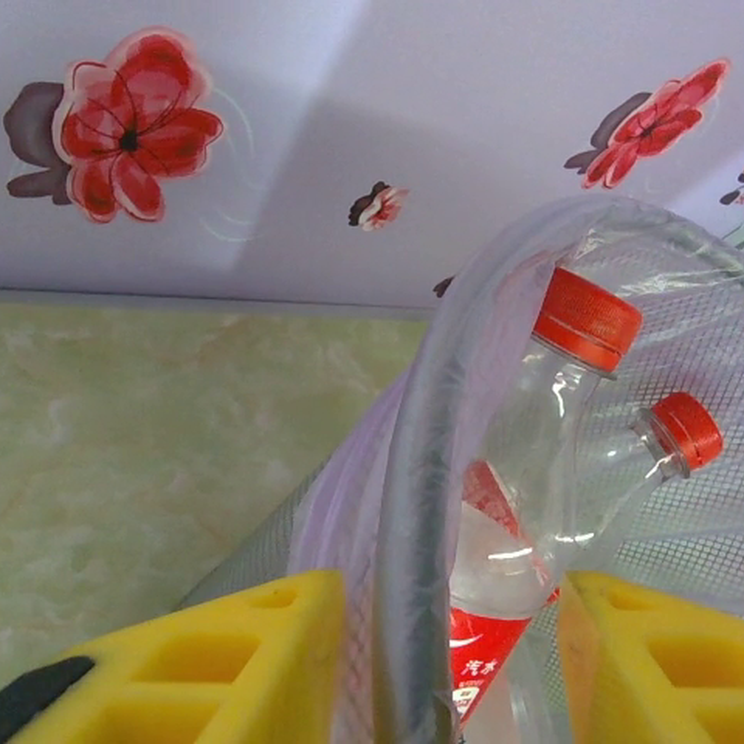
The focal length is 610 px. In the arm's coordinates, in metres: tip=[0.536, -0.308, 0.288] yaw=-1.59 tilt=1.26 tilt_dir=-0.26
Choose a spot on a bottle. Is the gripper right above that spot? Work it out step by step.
Bottle: at (588, 326)
Going straight down, the gripper lands at: (97, 739)
Error right in the image ~ 0.040 m
Error up in the image ~ 0.069 m
Image right, in the arm's axes = (cos(yaw), sin(yaw)) = (cos(-1.59), sin(-1.59)) = (-0.019, -1.000)
Image up, in the arm's axes = (-sin(yaw), cos(yaw)) = (1.000, -0.019)
Move = error right * image right + error up * image up = 0.040 * (-0.019, -1.000) + 0.069 * (1.000, -0.019) = (0.068, -0.041) m
Goal = tip + move = (0.536, -0.308) + (0.068, -0.041) = (0.604, -0.349) m
Distance to move = sqrt(0.068**2 + (-0.041)**2) = 0.079 m
Lined up (within 0.02 m)? 0.079 >= 0.02, so no
